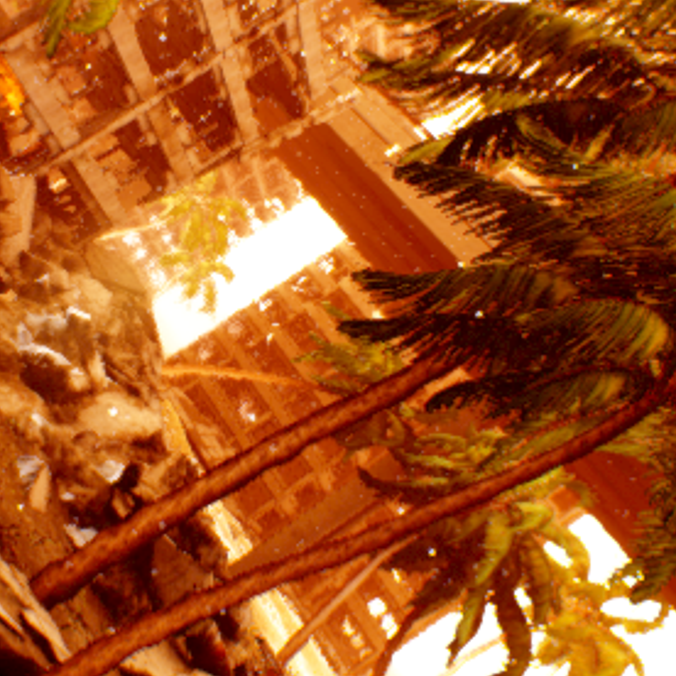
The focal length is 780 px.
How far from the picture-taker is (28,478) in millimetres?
12593

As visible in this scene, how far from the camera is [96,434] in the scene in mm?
15567

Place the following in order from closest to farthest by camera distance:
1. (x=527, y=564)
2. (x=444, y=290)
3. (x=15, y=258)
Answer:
(x=444, y=290)
(x=15, y=258)
(x=527, y=564)

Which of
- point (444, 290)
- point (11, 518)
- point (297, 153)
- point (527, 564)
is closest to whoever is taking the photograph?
point (444, 290)

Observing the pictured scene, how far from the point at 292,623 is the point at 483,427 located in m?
14.9

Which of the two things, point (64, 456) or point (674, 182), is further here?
point (64, 456)

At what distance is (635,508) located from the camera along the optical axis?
38.3 meters

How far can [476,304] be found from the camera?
7.16 m

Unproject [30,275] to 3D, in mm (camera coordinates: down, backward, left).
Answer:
(-1883, -22192, 9240)

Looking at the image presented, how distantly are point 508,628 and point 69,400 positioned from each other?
1804cm

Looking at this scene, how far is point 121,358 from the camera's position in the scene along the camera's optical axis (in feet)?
77.2

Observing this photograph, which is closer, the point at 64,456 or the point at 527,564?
the point at 64,456

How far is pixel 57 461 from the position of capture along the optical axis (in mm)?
14524

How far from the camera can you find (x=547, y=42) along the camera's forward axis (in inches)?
366

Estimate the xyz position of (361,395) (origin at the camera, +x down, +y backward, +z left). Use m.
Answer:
(0.66, -9.81, -0.21)

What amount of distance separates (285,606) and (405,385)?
38.1 metres

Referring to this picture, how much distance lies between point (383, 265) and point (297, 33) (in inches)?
893

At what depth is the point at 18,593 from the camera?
8928 mm

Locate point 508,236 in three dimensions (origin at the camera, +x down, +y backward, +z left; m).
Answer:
(-0.98, -7.63, -1.52)

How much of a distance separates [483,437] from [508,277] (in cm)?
2094

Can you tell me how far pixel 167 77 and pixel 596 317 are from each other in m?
21.8

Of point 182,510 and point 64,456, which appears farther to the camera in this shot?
point 64,456

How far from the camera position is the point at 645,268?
7349 mm
